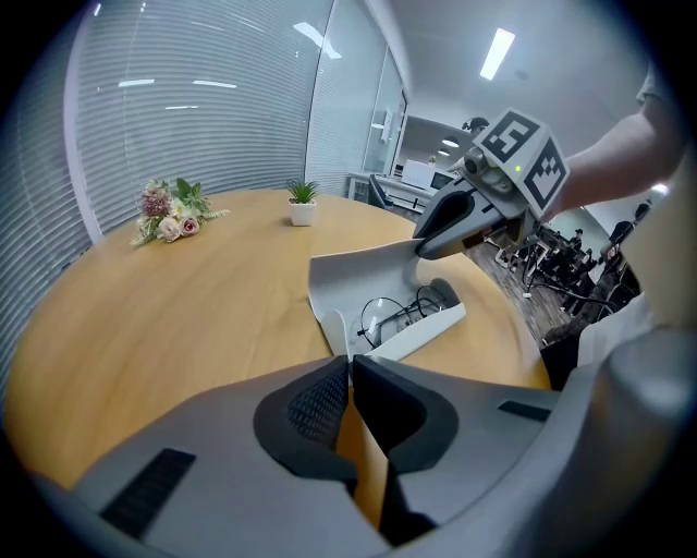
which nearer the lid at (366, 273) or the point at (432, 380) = point at (432, 380)
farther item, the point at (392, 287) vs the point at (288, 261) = point at (288, 261)
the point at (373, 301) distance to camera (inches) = 7
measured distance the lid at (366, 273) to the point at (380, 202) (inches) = 33
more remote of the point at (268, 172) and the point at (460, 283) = point at (268, 172)
